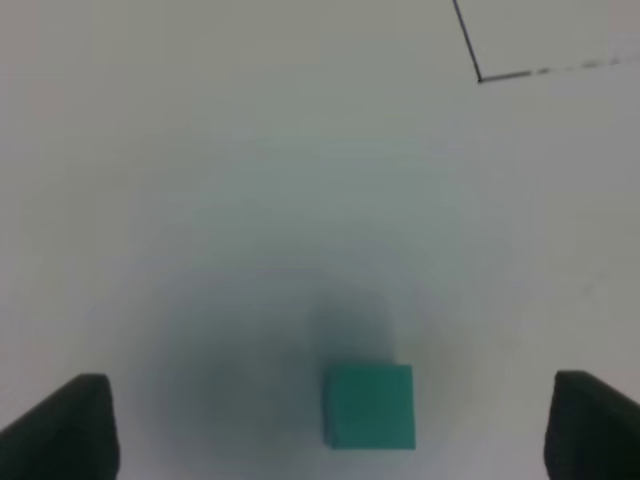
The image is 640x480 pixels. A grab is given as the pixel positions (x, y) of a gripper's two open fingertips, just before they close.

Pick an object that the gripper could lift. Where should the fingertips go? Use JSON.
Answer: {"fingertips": [[305, 410], [423, 410]]}

